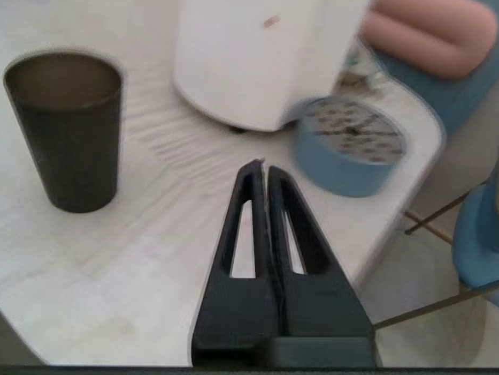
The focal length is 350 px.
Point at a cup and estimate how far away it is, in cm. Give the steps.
Position in the image: (64, 83)
Edges: (56, 206), (64, 50)
Span in the image = √((64 − 56)² + (206 − 50)²) = 156 px
True span ≈ 13.0 cm
Depth = focal length × true span ÷ span in the image = 350 × 13.0 ÷ 156 = 29.2 cm
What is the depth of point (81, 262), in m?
0.28
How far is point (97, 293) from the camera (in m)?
0.26
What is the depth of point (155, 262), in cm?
28.9
